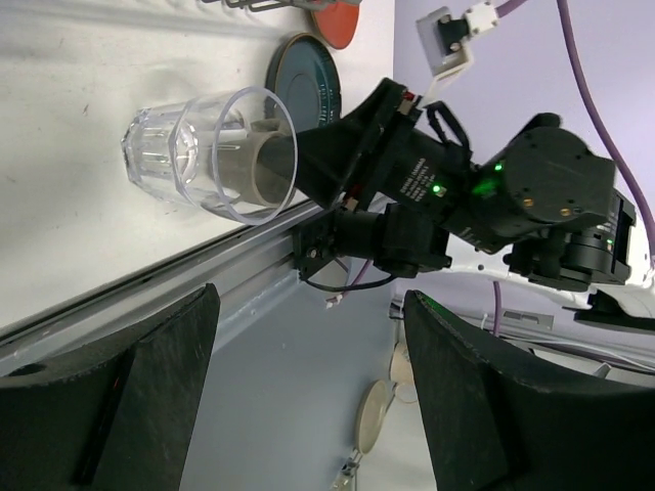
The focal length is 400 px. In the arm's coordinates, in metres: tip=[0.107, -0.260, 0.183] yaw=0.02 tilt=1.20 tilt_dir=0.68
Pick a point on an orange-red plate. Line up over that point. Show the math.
Orange-red plate: at (335, 20)
Spot straight below the gripper: (39, 240)
Gap right in the picture ≈ 0.335 m
Gap up in the picture ≈ 0.186 m
Picture right, in the arm's axes = (cos(yaw), sin(yaw)) = (cos(0.02), sin(0.02)) = (1.000, 0.020)
Picture up, in the arm's axes = (-sin(yaw), cos(yaw)) = (-0.020, 1.000)
Move = gap right × picture right + gap up × picture up = 0.335 × (1.000, 0.020) + 0.186 × (-0.020, 1.000) = (0.331, 0.193) m
Target = tip + move = (0.107, -0.260) + (0.331, 0.193) = (0.438, -0.067) m
Distance to move = √(0.331² + 0.193²) = 0.383 m
Already lined up (within 0.02 m)? 0.383 ≥ 0.02, so no
